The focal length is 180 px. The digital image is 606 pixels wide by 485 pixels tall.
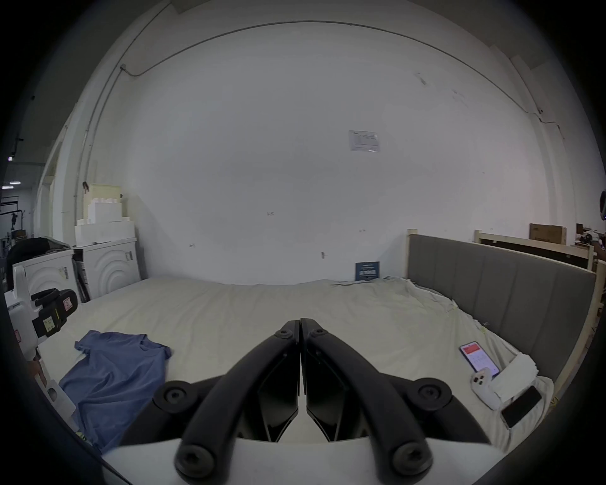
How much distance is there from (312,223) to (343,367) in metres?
1.11

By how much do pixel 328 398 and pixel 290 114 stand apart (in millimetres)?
1414

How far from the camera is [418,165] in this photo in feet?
3.54

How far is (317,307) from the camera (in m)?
0.79

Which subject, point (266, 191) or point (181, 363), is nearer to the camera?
point (181, 363)

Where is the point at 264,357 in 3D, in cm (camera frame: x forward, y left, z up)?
(6.5, 1.7, -4.8)

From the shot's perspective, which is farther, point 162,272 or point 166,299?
point 162,272

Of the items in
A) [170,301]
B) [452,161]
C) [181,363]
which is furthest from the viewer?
[452,161]

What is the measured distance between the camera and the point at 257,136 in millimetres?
1093

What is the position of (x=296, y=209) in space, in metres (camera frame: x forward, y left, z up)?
(1.149, 0.042, 0.220)

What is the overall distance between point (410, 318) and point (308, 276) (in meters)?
0.73

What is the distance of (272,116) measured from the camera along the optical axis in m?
1.07

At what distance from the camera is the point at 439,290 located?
69.5cm

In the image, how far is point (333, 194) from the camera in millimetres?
1130

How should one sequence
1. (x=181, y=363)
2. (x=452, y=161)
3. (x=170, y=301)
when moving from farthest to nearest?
(x=452, y=161), (x=170, y=301), (x=181, y=363)

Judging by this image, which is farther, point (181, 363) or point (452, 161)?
point (452, 161)

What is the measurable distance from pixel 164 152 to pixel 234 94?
770 millimetres

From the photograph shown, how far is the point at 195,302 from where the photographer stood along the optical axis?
0.80 m

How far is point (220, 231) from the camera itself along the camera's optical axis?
1.18 metres

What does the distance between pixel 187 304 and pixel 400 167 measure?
5.191ft

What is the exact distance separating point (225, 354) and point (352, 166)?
121.7 centimetres

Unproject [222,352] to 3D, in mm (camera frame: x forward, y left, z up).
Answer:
(460, 253, -345)

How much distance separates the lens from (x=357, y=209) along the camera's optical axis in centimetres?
113.7
